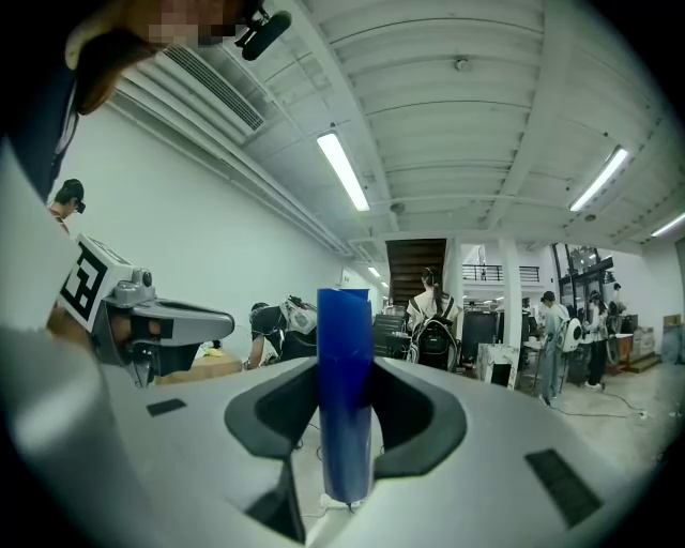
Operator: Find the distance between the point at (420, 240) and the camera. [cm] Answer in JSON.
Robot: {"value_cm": 334.4}
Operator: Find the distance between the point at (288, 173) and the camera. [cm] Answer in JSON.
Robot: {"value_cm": 209.0}
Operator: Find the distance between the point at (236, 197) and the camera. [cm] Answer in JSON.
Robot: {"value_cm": 190.2}
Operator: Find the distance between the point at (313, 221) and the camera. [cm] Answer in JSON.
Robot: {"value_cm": 265.6}
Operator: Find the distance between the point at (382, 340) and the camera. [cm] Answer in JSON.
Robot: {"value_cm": 304.3}
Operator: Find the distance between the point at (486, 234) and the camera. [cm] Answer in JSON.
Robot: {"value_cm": 239.2}
